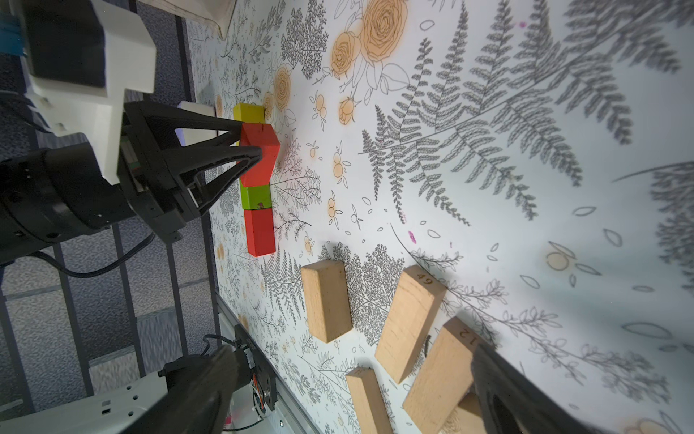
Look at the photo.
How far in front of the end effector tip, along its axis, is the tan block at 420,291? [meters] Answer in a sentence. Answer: The fingertips would draw even with the tan block at 420,291 after a forward move of 0.05 m.
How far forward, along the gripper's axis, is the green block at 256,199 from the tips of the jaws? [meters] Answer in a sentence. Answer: To be level with the green block at 256,199, the gripper must still advance 0.23 m.
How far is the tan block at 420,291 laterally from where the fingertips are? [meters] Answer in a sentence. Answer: The sideways correction needed to align the end effector with the tan block at 420,291 is 0.04 m right.
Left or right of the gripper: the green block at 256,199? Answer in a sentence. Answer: Relative to my fingers, the green block at 256,199 is on my left.
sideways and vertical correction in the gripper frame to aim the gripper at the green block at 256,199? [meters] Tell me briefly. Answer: The gripper should go 0.12 m left and 0.03 m down.
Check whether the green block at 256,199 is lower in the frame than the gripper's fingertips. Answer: No.
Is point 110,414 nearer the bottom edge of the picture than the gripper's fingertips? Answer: Yes.
